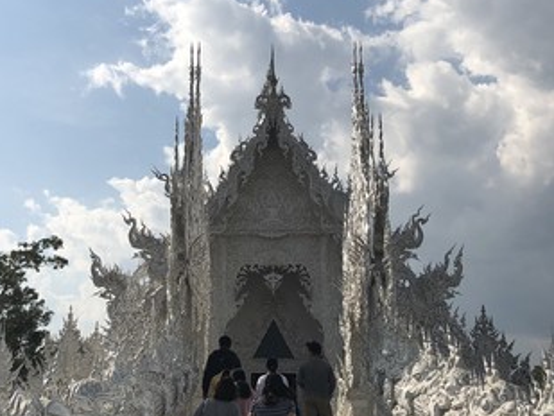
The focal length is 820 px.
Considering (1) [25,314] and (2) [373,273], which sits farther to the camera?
(1) [25,314]

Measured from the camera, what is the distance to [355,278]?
34.1ft

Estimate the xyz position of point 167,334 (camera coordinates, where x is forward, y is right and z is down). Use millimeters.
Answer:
(9120, -1235, 1428)

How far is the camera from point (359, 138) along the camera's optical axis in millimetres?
10626

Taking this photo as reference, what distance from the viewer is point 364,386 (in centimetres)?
987

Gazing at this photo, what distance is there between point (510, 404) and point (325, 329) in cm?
910

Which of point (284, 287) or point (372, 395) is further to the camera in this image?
point (284, 287)

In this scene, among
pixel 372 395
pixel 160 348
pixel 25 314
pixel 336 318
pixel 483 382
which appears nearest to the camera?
pixel 483 382

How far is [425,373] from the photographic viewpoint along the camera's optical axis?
6624 millimetres

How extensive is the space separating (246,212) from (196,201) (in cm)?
328

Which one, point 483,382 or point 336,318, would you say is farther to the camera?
point 336,318

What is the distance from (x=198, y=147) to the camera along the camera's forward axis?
1093 cm

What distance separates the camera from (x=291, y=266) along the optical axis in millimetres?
13806

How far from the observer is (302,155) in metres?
13.9

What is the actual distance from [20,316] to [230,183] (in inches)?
504

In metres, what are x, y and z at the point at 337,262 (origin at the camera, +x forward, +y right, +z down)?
(13.75, 1.01, 0.92)

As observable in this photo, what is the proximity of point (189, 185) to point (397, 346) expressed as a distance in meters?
3.60

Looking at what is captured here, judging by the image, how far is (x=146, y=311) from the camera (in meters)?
11.0

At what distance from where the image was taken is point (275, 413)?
5.47 m

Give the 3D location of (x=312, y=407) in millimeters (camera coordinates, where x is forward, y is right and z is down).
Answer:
(8373, 365, 2055)

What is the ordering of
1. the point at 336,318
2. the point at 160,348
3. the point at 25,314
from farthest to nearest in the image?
the point at 25,314
the point at 336,318
the point at 160,348

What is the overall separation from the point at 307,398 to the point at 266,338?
6.30 meters

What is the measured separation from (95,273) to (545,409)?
11297 mm
